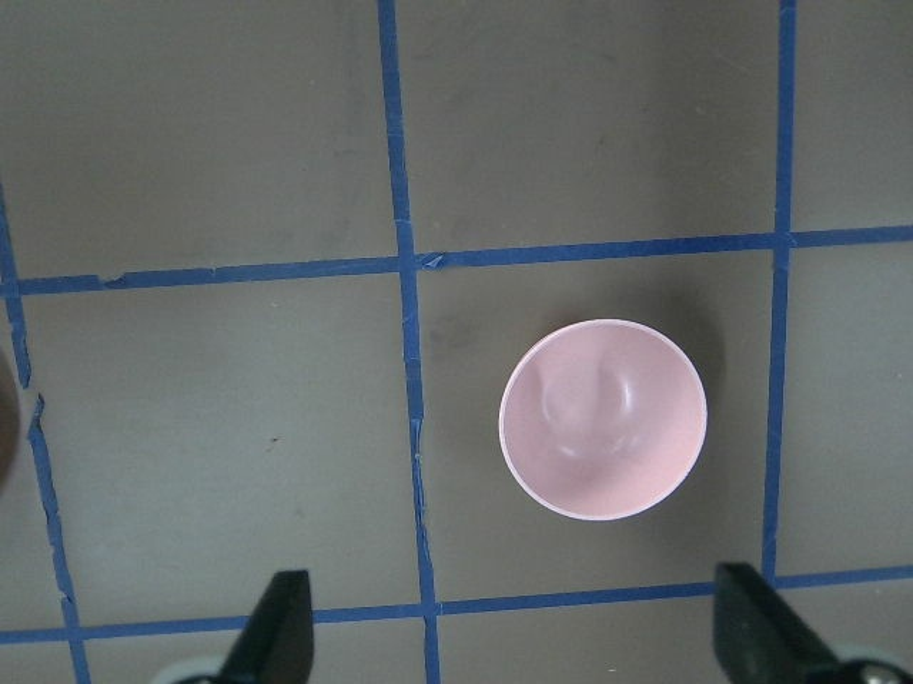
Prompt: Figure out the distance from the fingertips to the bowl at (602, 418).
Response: 0.28 meters

